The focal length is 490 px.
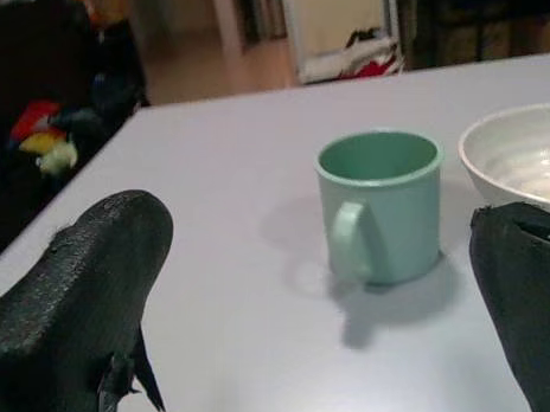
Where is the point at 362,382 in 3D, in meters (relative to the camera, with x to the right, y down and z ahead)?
(0.048, 0.098, 0.270)

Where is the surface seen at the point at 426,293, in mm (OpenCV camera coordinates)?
(99, 57, 319)

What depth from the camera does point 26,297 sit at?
63 mm

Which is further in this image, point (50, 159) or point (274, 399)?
point (50, 159)

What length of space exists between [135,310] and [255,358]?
226mm

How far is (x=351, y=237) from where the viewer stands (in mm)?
298

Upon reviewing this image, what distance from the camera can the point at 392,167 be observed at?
34.9cm

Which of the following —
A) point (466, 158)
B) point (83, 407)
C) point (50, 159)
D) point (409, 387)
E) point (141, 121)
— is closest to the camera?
point (83, 407)

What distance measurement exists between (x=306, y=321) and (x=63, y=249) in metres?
0.259

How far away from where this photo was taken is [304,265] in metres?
0.362

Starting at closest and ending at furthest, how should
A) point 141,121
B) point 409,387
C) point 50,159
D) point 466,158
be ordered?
point 409,387
point 466,158
point 141,121
point 50,159

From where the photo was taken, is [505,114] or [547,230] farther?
[505,114]

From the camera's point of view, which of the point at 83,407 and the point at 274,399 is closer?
the point at 83,407

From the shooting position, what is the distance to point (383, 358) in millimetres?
282

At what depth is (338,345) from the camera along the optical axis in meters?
0.295

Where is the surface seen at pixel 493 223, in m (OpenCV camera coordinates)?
(0.042, 0.003, 0.091)

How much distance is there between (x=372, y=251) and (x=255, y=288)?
0.296 ft

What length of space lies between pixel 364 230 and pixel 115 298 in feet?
0.806

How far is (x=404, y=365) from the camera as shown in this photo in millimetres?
275

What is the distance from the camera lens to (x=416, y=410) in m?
0.250

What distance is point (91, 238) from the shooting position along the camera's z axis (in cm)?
7.5

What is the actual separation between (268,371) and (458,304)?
0.125m

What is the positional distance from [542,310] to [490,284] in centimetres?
1.8
